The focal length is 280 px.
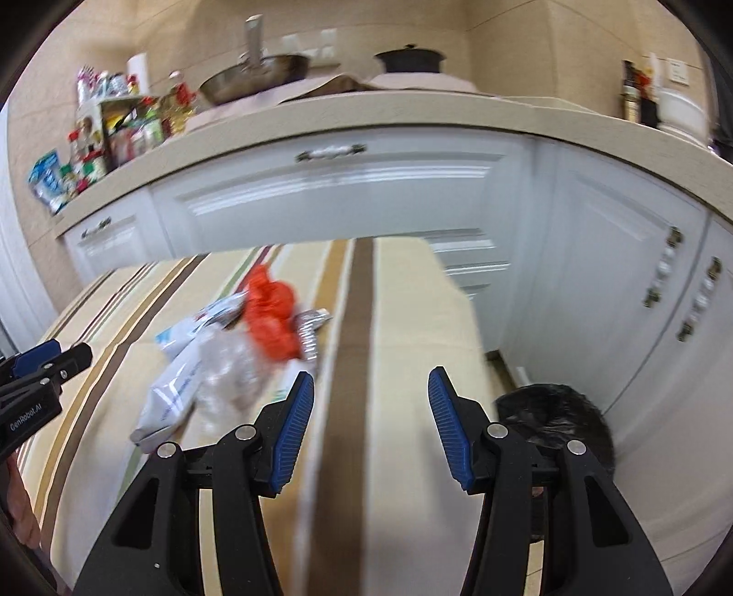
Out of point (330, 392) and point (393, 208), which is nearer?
point (330, 392)

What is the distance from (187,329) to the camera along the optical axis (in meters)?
0.224

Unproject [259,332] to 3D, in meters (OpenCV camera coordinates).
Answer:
(-0.082, 0.018, 0.197)

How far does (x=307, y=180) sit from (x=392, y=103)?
20.6 cm

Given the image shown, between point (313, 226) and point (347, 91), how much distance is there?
0.958 feet

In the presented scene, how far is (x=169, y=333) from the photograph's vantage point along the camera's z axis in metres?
0.218

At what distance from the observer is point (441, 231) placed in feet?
1.835

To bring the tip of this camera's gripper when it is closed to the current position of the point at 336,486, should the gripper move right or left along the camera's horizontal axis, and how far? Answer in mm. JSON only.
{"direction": "left", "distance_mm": 20}

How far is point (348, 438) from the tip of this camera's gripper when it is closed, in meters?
0.059

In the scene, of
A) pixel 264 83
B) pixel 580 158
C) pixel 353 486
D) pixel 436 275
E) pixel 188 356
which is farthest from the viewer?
pixel 264 83

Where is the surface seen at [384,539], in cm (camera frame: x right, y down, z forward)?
(0.7, 12.1, 11.0)

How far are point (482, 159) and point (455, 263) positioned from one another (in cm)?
24.1

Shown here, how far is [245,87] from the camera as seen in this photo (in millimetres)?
466

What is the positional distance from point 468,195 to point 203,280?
499 mm

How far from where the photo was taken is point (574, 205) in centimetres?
39.0

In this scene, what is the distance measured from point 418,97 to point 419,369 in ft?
1.418

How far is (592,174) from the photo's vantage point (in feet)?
1.051

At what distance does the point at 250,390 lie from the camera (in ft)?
0.596

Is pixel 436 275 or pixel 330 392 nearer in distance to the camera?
pixel 330 392

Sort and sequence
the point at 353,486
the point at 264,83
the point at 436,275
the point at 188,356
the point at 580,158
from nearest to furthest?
the point at 353,486
the point at 188,356
the point at 436,275
the point at 580,158
the point at 264,83

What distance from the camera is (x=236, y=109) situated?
18.34 inches

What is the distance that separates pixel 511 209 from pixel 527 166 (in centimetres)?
10.7

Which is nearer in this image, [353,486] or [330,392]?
[353,486]

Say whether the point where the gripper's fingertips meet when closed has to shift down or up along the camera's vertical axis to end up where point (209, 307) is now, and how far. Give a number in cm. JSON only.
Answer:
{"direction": "up", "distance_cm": 3.7}

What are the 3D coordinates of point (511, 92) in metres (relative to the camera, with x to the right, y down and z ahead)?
(0.419, -0.639, 0.574)

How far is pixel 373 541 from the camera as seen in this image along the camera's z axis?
110mm

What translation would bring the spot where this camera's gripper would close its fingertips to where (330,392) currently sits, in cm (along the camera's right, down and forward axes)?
(-3.0, 2.4, 6.4)
